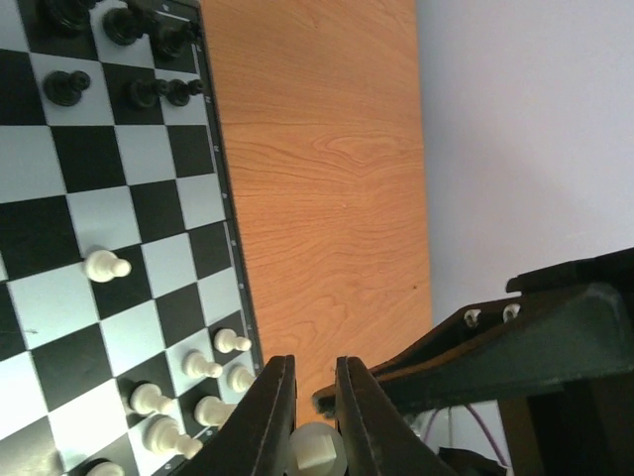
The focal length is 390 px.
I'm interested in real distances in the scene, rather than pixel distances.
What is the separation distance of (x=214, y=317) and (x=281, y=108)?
0.622 feet

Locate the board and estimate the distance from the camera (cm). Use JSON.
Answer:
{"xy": [100, 169], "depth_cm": 19.5}

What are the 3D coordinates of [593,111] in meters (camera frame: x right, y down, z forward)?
(0.416, -0.190, 0.568)

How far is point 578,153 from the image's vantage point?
1.922 feet

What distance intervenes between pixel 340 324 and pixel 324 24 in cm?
31.5

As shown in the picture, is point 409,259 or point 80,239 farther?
point 409,259

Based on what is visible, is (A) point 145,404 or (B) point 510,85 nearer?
(A) point 145,404

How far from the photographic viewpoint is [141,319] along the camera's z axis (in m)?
0.213

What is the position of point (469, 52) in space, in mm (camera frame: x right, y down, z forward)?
(262, -316, 646)

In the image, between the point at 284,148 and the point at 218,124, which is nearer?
the point at 218,124

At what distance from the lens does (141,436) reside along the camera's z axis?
21.2 centimetres

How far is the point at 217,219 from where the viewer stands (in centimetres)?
25.9

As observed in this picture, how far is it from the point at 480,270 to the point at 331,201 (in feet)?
1.338

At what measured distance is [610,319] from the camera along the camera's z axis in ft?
0.294

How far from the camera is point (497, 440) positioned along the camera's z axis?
0.716 m

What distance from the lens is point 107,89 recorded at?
0.198 meters

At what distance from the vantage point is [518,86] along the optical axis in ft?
2.017

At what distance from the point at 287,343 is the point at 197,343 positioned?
11.6cm
